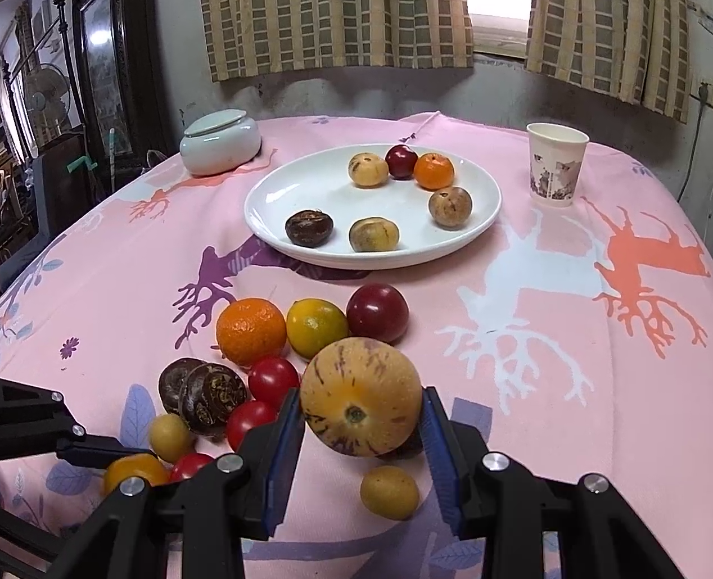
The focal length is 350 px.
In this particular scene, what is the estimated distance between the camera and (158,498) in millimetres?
64

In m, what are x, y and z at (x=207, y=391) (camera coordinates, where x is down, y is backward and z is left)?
(0.054, -0.168, 0.081)

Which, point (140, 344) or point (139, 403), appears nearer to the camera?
point (139, 403)

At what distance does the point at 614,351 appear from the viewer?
0.606 ft

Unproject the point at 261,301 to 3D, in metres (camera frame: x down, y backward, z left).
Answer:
(0.007, -0.219, 0.061)

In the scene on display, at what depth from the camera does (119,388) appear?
8.27 inches

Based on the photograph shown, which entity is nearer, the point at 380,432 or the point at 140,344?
the point at 380,432

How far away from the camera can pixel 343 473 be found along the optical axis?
0.529 ft

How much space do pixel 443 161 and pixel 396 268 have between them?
16.1cm

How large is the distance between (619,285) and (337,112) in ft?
3.537

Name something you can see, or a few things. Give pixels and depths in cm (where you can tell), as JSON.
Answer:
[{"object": "speckled tan melon", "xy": [360, 395], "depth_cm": 10.0}, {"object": "white lidded jar", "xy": [219, 139], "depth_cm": 46.9}, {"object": "paper cup", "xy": [556, 164], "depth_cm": 30.2}, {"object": "white plate", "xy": [278, 213]}]

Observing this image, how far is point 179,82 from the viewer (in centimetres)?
120.1

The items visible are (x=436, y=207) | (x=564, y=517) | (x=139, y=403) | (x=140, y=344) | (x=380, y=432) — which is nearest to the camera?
(x=564, y=517)

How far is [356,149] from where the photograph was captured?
426 millimetres

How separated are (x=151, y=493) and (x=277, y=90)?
131.7 centimetres

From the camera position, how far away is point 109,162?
131.5 centimetres

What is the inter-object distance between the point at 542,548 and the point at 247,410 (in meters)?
0.156

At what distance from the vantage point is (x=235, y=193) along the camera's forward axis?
419mm
